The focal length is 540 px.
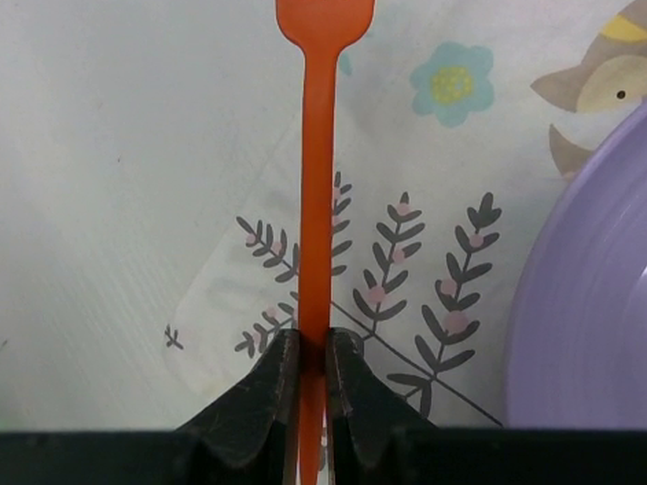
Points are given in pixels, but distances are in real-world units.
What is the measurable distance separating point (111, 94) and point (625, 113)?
0.18 metres

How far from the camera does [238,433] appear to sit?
2.94 inches

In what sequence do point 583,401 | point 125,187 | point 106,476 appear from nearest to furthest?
point 106,476
point 583,401
point 125,187

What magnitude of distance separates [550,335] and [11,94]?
0.24 m

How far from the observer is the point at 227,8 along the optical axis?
0.654 feet

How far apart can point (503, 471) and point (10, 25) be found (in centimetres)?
27.6

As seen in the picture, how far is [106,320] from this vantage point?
0.23m

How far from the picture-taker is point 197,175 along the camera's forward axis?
8.12 inches

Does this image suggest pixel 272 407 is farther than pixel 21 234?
No

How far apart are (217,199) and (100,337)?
0.08 meters

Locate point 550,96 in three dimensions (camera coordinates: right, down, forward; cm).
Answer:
(6.7, -4.3, 16.3)

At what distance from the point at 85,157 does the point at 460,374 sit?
0.561 feet

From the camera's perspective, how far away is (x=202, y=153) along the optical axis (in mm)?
205

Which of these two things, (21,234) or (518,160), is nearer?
(518,160)

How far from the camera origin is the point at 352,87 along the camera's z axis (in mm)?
184

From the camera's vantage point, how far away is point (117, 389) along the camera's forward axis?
0.739 ft

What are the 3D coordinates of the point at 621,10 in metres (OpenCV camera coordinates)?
(0.084, -0.065, 0.156)

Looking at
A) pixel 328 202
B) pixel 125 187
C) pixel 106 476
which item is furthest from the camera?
pixel 125 187

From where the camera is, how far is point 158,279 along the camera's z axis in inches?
8.44

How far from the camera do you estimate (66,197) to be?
229 millimetres

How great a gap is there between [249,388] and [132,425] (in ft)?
0.50

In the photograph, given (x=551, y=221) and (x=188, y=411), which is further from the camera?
(x=188, y=411)

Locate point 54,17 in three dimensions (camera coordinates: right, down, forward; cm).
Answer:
(-11.4, -9.5, 22.8)
